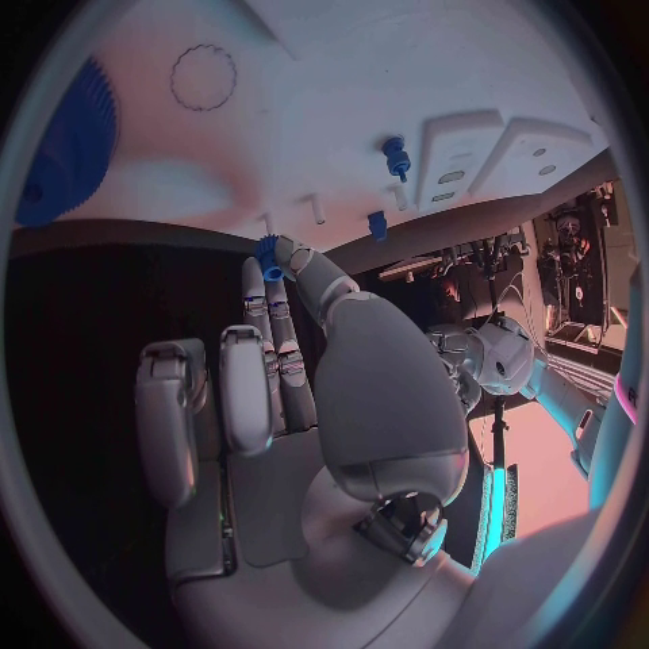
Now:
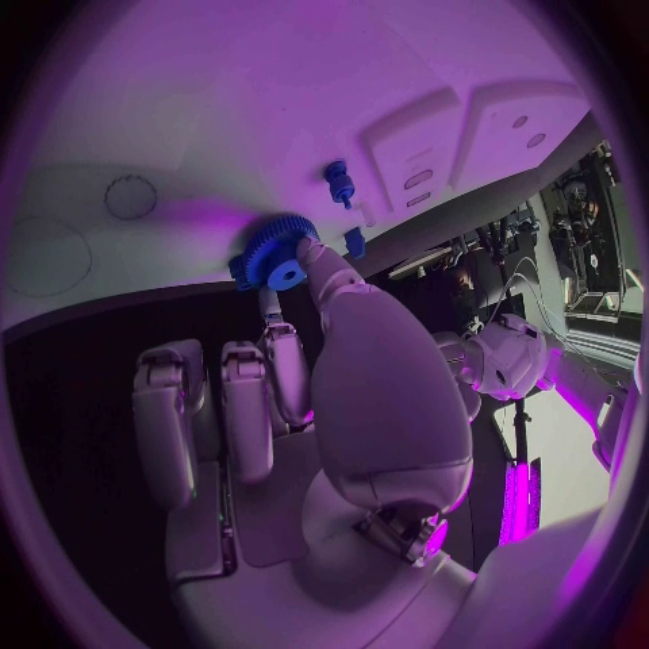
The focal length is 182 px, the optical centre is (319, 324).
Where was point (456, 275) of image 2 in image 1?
[443, 285]
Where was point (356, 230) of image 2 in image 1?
[380, 213]
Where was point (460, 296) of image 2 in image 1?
[445, 307]
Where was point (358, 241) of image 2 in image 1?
[382, 224]
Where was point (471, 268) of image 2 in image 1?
[459, 280]
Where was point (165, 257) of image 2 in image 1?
[201, 182]
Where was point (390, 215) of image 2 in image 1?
[414, 206]
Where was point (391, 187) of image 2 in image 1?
[429, 178]
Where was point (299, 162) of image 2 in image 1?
[372, 126]
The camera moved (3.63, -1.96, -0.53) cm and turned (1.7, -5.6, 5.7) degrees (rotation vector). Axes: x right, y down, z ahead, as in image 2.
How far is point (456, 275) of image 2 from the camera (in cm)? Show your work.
In image 1: (443, 285)
Lens distortion: too large to triangulate
Depth ≈ 159.3 cm
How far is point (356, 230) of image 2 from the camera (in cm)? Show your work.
In image 1: (380, 213)
Lens distortion: too large to triangulate
Depth ≈ 18.2 cm
